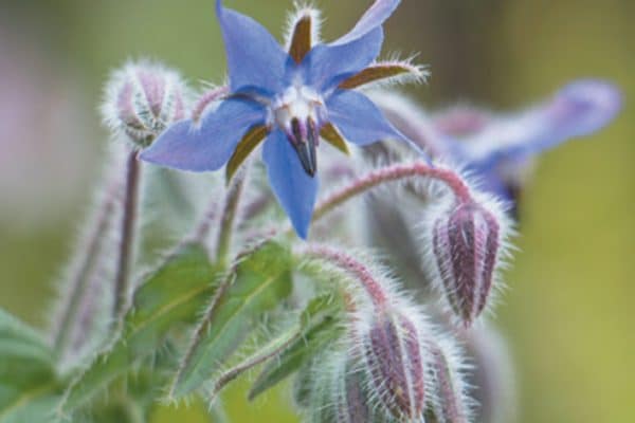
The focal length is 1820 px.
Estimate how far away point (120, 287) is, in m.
0.21
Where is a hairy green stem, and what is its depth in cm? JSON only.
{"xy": [126, 233], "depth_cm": 20.5}
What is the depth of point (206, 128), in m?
0.18
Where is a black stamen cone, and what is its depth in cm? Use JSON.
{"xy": [305, 146], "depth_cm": 18.3}
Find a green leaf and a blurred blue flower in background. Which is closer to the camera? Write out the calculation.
Green leaf: pixel (150, 320), depth ~ 20.0 cm
Blurred blue flower in background: pixel (528, 132), depth ~ 24.3 cm
Compare the depths: 20.0 < 24.3
Closer to the camera: green leaf
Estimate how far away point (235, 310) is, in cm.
19.4
